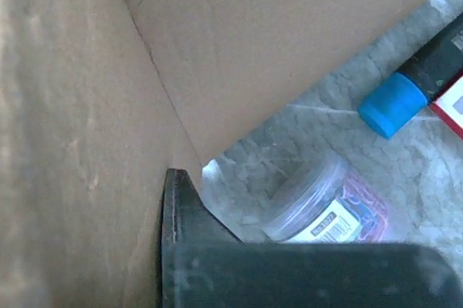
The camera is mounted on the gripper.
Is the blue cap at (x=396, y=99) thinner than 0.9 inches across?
no
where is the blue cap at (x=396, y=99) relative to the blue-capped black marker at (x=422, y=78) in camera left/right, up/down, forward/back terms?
left: 0.6 inches, down: 0.5 inches and forward: 0.0 inches
